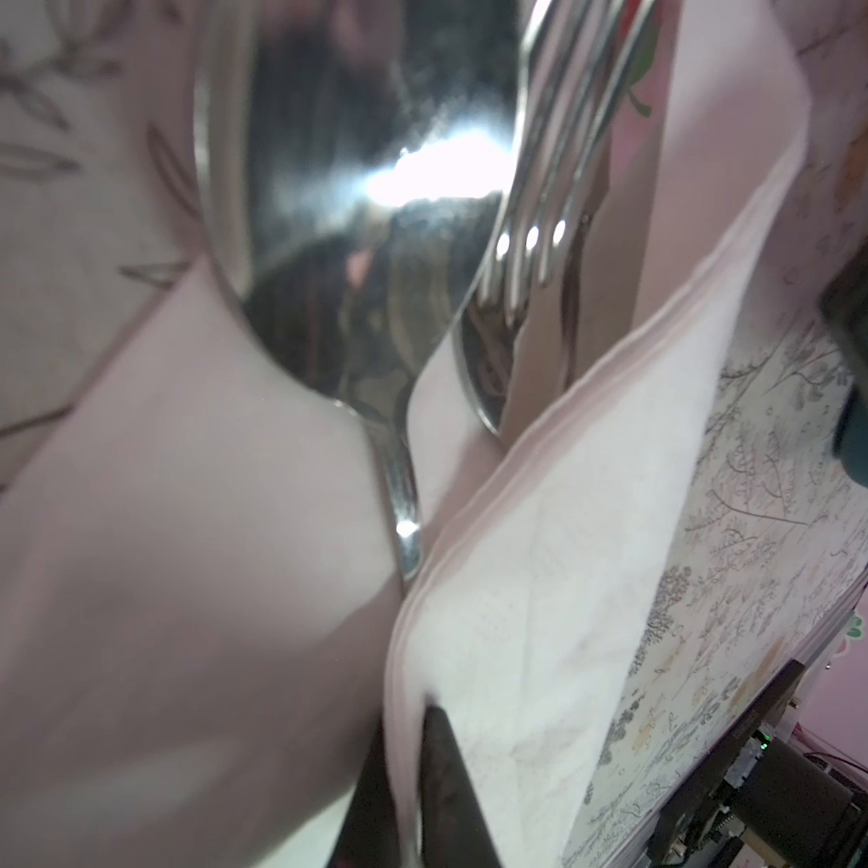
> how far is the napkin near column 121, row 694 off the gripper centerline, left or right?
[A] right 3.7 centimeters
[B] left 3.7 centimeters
[B]
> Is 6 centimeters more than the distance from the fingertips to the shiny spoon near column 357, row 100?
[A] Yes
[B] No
[B]
